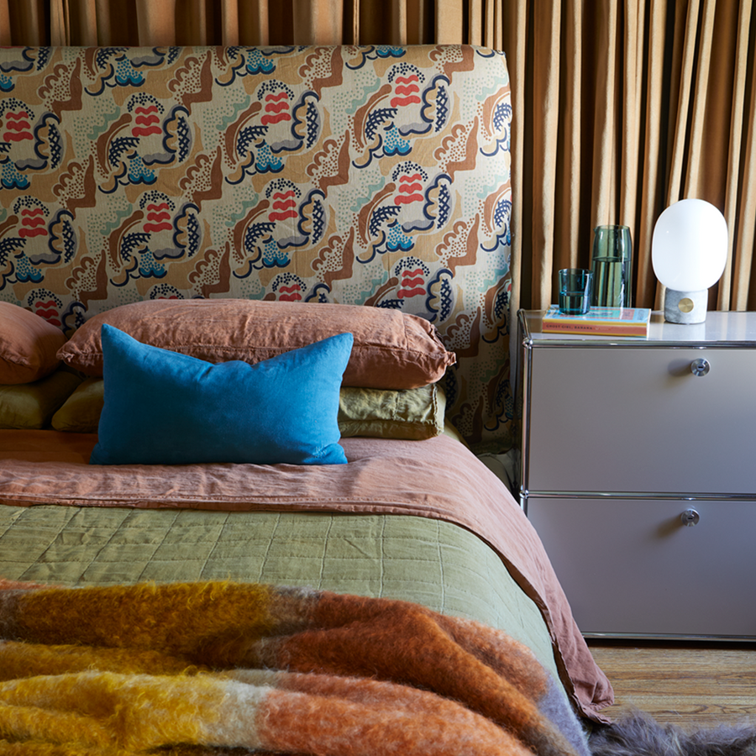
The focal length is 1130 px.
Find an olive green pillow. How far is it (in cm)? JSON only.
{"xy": [351, 412], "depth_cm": 239.5}
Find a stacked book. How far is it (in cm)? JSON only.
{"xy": [599, 322], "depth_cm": 246.6}
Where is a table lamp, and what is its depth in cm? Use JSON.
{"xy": [689, 257], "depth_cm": 254.1}
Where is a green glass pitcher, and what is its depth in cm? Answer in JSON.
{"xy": [611, 267], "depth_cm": 265.7}
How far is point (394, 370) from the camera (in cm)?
239.6
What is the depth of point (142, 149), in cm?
271.6
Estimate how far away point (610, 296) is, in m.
2.678
